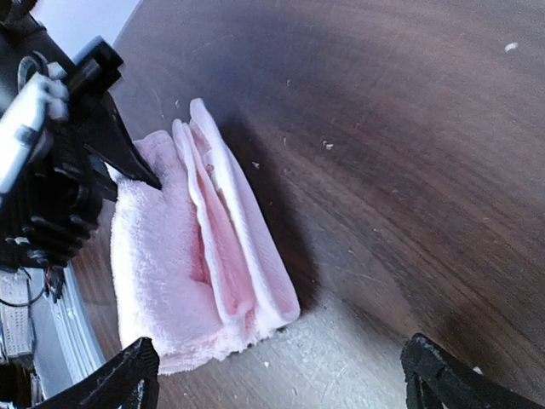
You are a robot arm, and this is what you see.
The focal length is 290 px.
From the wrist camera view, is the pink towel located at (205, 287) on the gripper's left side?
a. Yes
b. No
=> a.
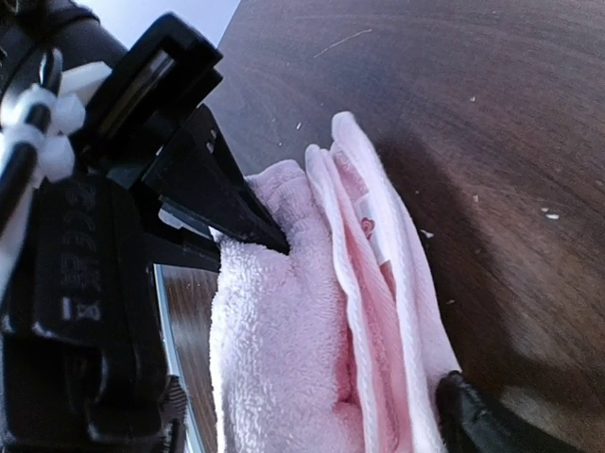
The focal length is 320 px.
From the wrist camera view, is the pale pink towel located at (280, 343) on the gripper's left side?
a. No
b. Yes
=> b.
